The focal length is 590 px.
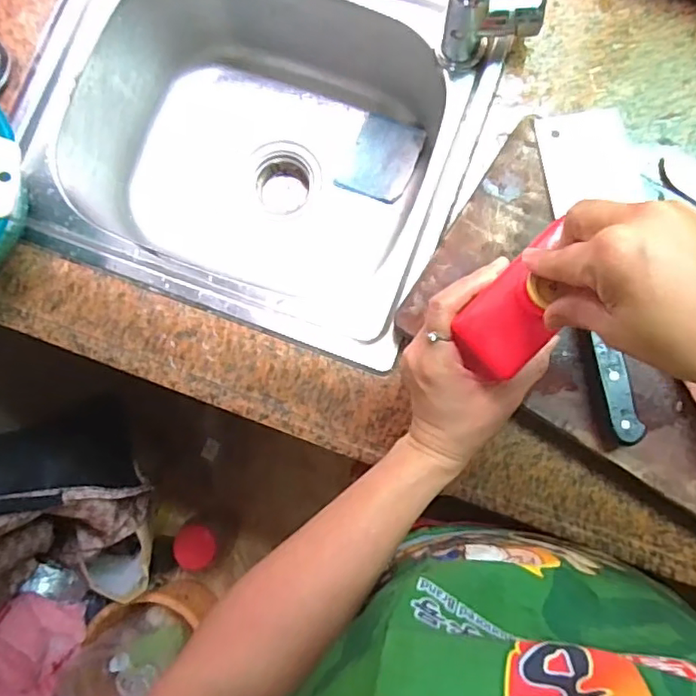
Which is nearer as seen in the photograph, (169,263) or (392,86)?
(169,263)

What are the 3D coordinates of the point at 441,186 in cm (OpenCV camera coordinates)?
(9.3, -16.1, 57.5)

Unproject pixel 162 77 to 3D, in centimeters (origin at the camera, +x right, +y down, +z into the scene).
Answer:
(-23.8, -34.7, 74.9)

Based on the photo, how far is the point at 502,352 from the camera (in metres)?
0.374

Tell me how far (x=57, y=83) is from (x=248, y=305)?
0.317 meters

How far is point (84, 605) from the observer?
1143mm

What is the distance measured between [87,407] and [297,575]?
2.577 ft

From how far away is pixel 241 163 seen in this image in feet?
2.522

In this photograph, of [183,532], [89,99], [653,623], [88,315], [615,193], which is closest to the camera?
[653,623]

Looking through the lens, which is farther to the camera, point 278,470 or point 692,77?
point 278,470

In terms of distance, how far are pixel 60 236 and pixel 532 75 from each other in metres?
0.497

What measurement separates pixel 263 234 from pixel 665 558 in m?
0.580

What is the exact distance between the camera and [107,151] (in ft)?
2.308

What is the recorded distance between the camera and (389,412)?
55.3cm

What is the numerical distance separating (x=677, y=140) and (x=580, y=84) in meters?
0.108

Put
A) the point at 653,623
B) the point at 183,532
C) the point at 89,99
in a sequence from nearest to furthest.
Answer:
the point at 653,623
the point at 89,99
the point at 183,532

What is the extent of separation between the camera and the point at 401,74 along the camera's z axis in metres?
0.656

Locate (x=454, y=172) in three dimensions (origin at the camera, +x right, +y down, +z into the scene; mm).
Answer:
(106, -174, 572)

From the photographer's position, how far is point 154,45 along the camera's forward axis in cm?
71.4

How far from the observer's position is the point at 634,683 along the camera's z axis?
22.4 cm

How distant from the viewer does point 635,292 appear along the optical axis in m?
0.250

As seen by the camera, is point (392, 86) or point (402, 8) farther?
point (392, 86)

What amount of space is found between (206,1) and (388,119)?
0.254 metres
